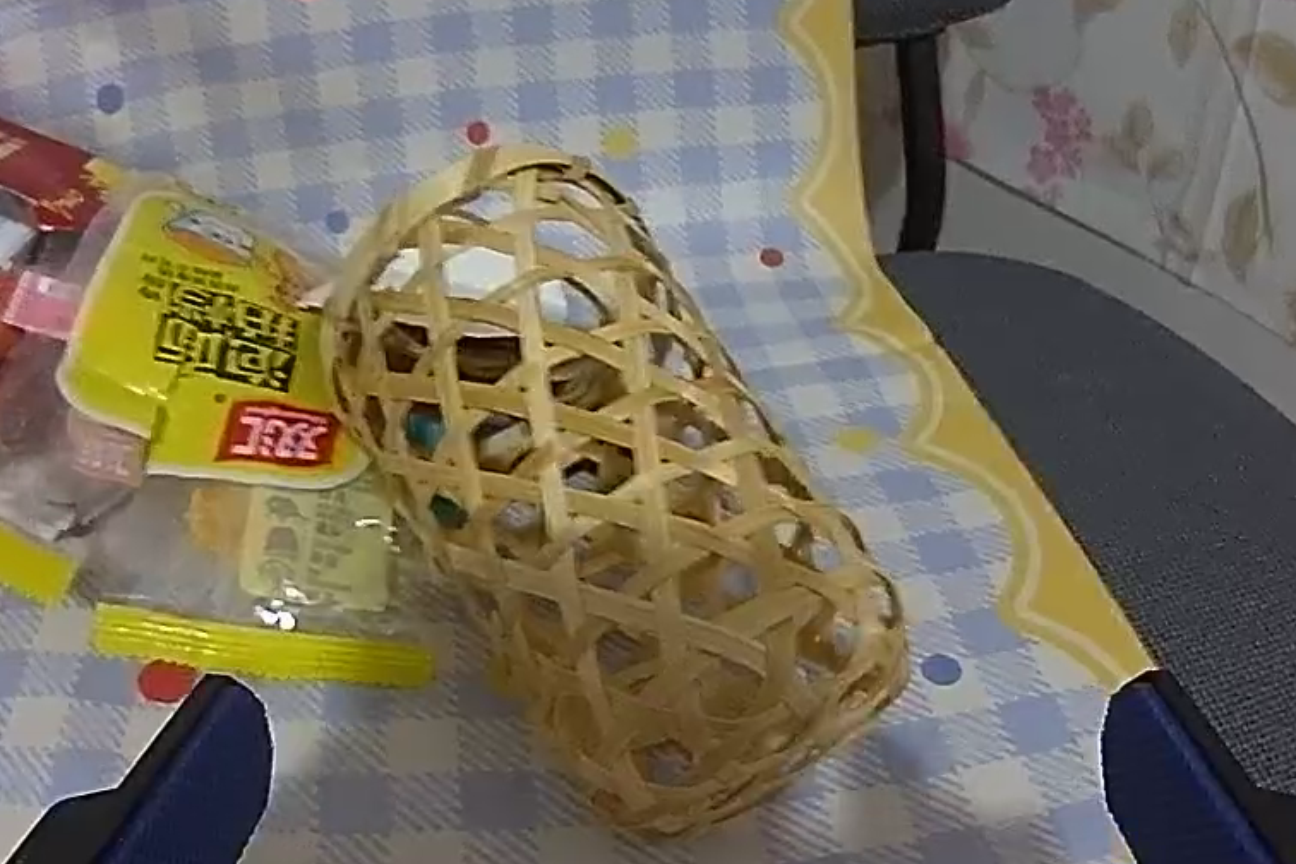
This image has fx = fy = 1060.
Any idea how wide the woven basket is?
6.7 centimeters
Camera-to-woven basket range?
19.2 centimeters
